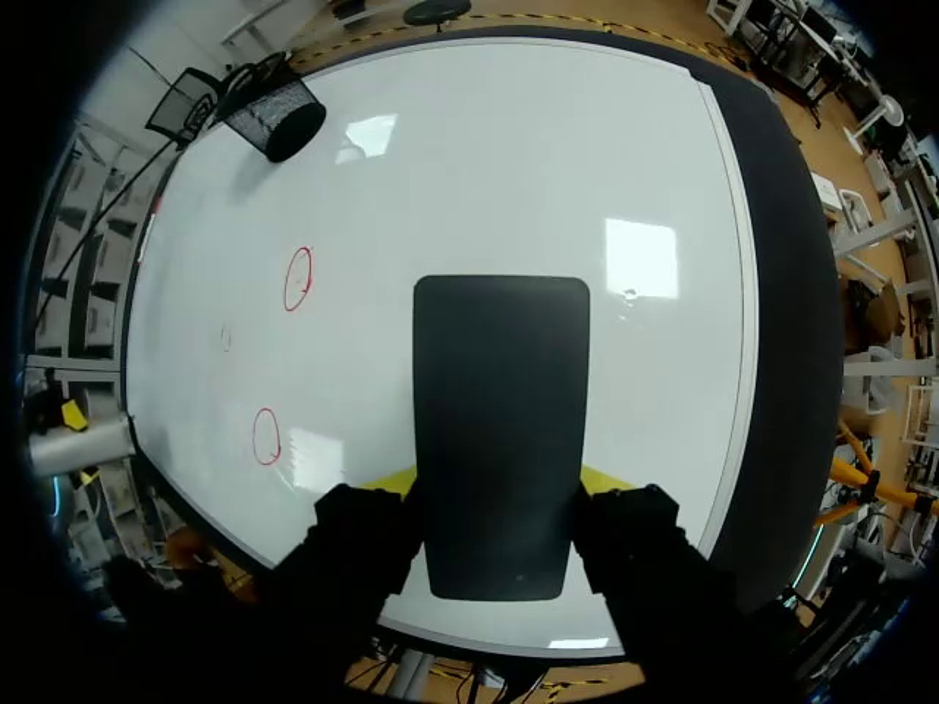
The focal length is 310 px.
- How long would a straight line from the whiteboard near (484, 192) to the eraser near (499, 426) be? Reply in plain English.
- A straight line from the whiteboard near (484, 192) to the eraser near (499, 426) would be 16.6 cm long.
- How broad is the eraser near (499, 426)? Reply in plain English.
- The eraser near (499, 426) has a width of 4.8 cm.
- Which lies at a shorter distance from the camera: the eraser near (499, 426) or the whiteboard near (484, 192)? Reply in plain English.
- Of the eraser near (499, 426) and the whiteboard near (484, 192), the lower depth value goes to the eraser.
